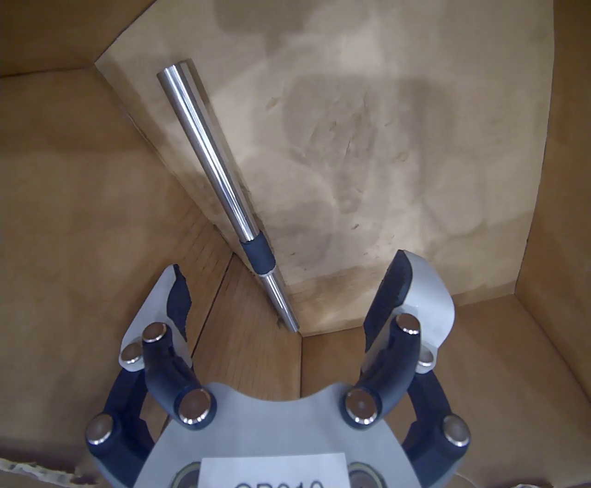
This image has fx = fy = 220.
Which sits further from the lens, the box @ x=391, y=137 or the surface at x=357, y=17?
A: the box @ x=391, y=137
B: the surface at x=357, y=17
A
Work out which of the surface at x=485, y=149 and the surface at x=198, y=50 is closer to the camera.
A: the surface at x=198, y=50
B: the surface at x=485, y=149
A
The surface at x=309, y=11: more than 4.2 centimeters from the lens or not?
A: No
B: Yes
B
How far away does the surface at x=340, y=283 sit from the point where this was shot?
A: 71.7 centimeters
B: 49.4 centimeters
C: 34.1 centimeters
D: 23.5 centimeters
D
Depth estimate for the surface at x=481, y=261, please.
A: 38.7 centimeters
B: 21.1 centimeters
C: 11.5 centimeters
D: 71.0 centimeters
B
